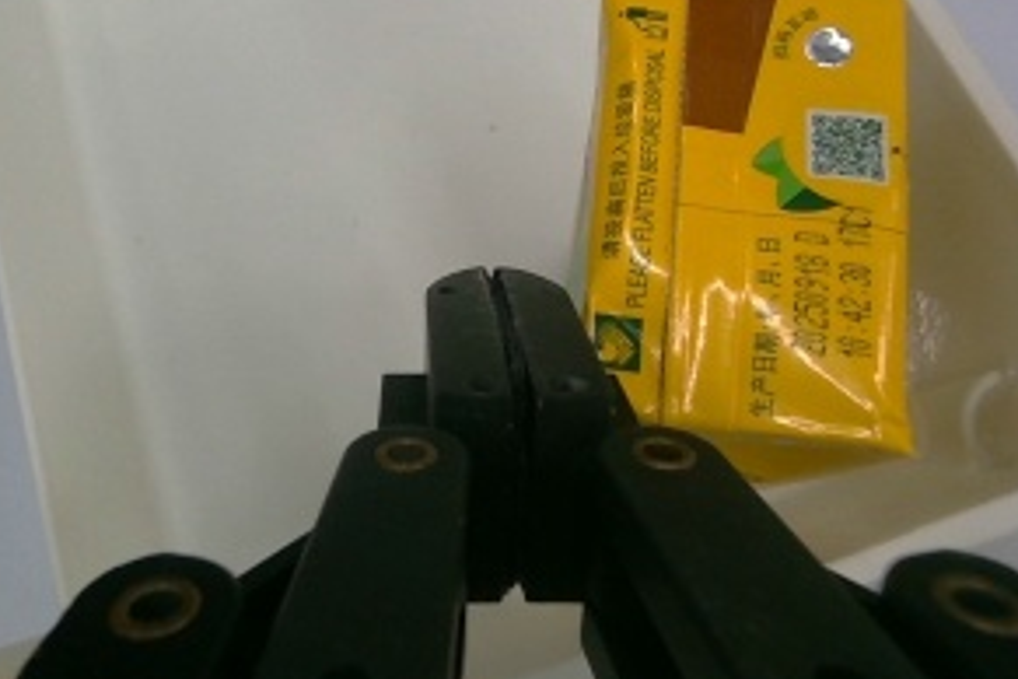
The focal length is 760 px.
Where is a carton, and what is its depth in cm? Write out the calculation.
Position in the image: (757, 225)
Edge pixels: (588, 232), (907, 229)
Size in the image = √((907 - 588)² + (232 - 229)²) = 319 px
Physical size ≈ 3.8 cm
Distance = focal length × physical size / size in the image = 760 × 3.8 / 319 = 9.1 cm
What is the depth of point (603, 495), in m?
0.073
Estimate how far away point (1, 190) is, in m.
0.209
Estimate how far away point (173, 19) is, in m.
0.247
